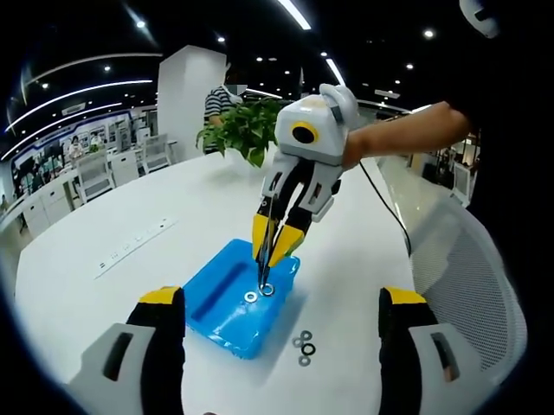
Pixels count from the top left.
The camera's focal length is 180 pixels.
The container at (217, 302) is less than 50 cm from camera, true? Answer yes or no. Yes
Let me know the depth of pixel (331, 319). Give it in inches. Close to 8.8 in.
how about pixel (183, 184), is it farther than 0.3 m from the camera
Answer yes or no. Yes
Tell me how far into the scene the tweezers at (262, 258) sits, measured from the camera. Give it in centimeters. That's 18.4 cm.
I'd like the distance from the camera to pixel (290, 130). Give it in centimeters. About 17.0 cm from the camera.
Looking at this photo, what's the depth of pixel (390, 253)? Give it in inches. The camera is 13.8 in from pixel (390, 253).
